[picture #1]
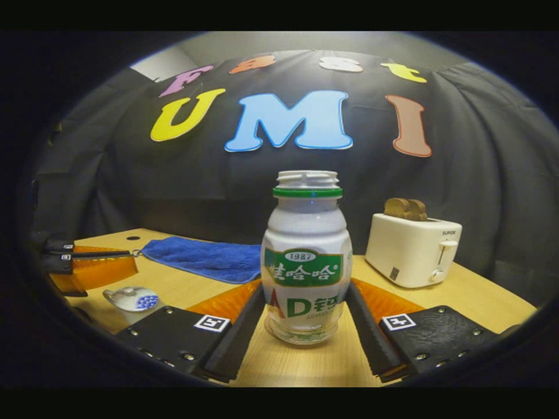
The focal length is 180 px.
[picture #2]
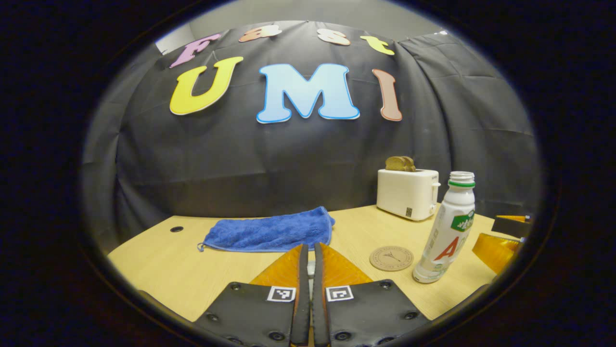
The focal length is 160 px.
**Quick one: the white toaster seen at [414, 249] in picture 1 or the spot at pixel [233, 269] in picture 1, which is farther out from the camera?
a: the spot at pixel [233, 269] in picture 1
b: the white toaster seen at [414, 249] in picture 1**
a

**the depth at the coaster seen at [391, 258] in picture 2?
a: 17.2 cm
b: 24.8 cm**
b

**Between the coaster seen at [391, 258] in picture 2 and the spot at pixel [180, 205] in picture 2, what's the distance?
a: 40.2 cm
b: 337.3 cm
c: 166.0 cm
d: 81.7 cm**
d

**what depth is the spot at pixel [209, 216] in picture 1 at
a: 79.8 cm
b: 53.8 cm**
b

